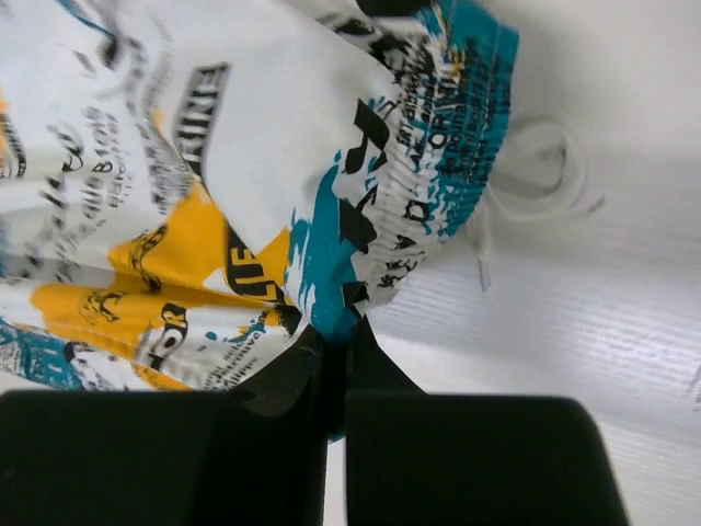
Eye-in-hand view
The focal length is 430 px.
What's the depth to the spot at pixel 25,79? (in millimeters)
228

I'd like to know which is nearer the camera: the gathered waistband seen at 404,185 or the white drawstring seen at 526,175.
gathered waistband

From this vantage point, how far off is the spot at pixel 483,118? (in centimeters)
13.2

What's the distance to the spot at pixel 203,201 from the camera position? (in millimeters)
198

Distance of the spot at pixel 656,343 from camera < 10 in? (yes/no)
yes

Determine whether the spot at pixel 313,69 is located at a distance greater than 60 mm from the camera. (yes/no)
yes

